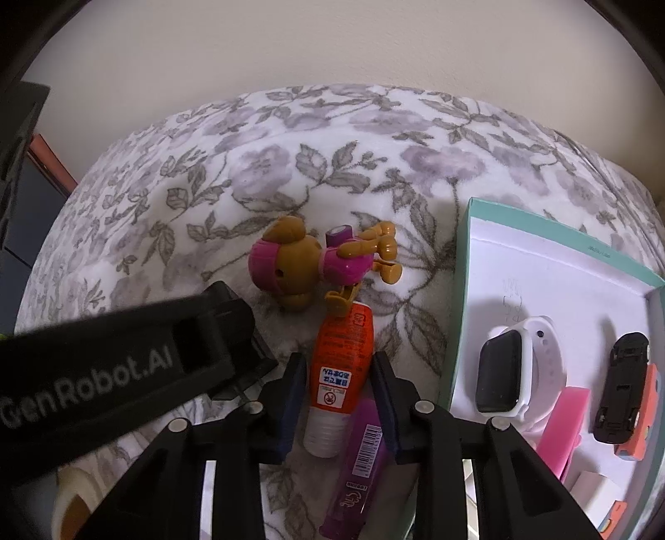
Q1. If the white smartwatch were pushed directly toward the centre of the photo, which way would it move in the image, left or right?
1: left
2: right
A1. 1

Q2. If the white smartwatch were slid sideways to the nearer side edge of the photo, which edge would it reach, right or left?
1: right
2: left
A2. 1

